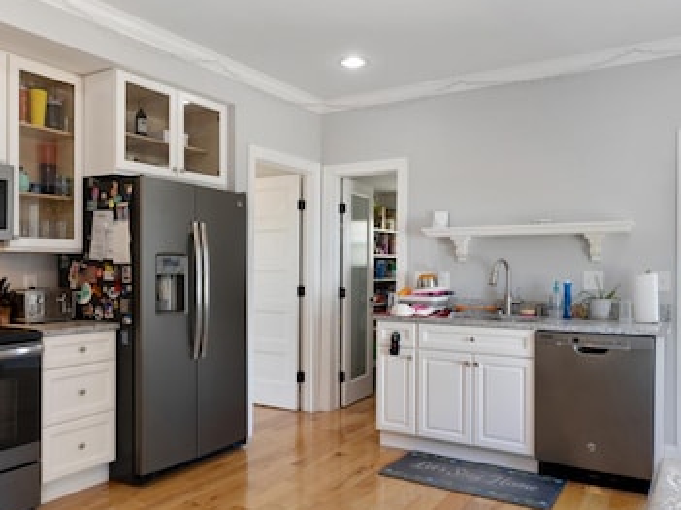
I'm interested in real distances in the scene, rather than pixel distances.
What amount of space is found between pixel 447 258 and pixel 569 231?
35.6 inches

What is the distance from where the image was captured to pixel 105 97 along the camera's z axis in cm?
336

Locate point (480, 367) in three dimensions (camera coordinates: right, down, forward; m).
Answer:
(0.84, 0.69, 3.61)

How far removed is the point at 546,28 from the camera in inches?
135

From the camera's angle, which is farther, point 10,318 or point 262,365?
point 262,365

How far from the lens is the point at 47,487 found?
2995 millimetres

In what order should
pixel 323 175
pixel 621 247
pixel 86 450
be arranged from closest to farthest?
pixel 86 450
pixel 621 247
pixel 323 175

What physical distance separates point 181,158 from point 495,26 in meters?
2.02

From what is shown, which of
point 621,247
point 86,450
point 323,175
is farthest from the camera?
point 323,175

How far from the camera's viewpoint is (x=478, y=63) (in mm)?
4001

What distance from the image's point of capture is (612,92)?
380 cm

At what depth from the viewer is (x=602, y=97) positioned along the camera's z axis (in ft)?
12.6

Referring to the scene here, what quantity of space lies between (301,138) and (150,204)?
70.6 inches

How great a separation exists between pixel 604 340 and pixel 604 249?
0.75 metres

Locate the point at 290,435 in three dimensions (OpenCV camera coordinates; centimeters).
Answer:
(-37, 131, 425)

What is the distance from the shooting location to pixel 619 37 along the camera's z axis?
3.56 m

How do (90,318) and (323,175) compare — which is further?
(323,175)

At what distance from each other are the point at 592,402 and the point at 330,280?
227 centimetres

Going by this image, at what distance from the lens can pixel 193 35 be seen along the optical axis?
353cm

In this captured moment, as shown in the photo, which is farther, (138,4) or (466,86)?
(466,86)

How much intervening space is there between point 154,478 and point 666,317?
3.14 m

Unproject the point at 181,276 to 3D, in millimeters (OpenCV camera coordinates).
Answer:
(-937, 127, 3450)

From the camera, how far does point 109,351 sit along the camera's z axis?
3.24 meters
